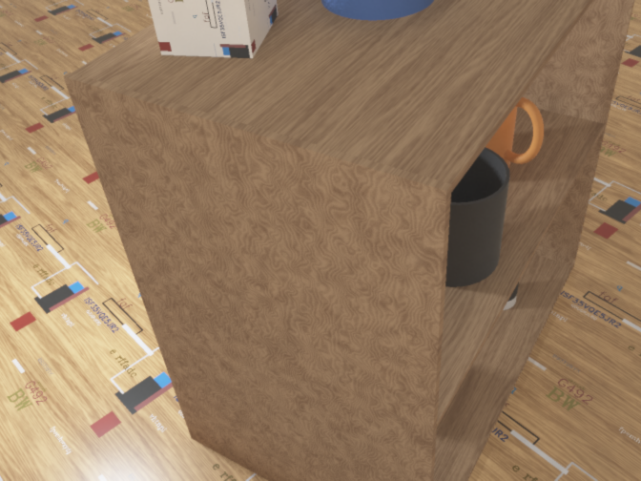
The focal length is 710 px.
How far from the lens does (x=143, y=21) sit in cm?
166.1

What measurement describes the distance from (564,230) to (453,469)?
14.18 inches

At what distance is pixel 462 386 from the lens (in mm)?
824

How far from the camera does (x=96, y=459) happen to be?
0.798m

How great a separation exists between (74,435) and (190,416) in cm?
15.7

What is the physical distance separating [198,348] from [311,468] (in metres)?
0.161

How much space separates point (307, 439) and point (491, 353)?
1.006 feet

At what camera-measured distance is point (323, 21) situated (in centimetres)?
53.9

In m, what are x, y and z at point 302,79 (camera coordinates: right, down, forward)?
(-0.012, -0.108, 0.475)

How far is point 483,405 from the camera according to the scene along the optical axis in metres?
0.804

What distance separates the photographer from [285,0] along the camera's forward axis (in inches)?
22.56

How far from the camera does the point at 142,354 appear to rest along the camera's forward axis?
2.974 ft

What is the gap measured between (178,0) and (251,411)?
38.1 centimetres

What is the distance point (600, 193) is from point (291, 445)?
66.3 centimetres

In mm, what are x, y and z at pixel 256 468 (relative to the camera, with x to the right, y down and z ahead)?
(-69, 244, 758)

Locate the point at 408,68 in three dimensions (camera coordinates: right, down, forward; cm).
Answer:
(6.0, -11.6, 47.6)

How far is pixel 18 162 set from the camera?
125.6 centimetres

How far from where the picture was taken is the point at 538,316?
0.895m
